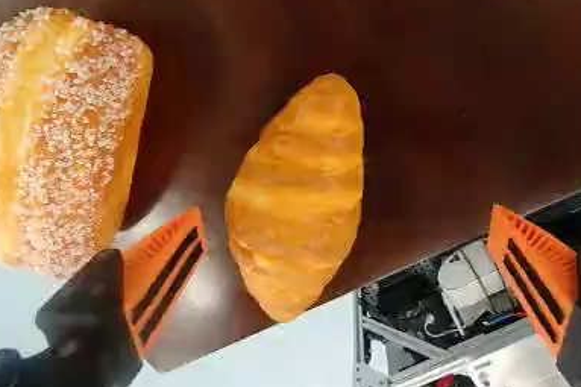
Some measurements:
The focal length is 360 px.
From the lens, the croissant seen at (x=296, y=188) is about 161mm away.
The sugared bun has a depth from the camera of 137mm.
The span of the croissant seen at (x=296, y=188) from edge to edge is 64mm.
